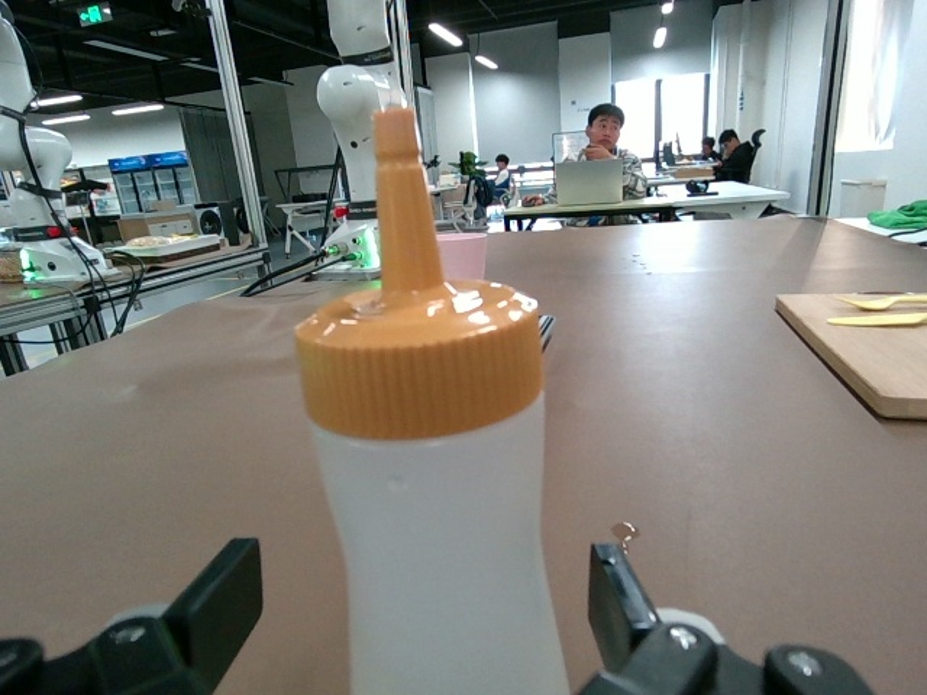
How much approach distance remains between the fingertips and the pink cup? Tell me briefly.
431 mm or so.
What's the vertical misalignment between the gripper heading and the pink cup, seen in the wrist cam? Answer in a sentence.
Offset is 114 mm up.
Determine the left-right offset of the pink cup from the fingertips. Answer in a sentence.
It's 9 mm to the right.
Estimate the straight-line distance from the gripper tips to the bottle. Tell me briefly.
roughly 82 mm
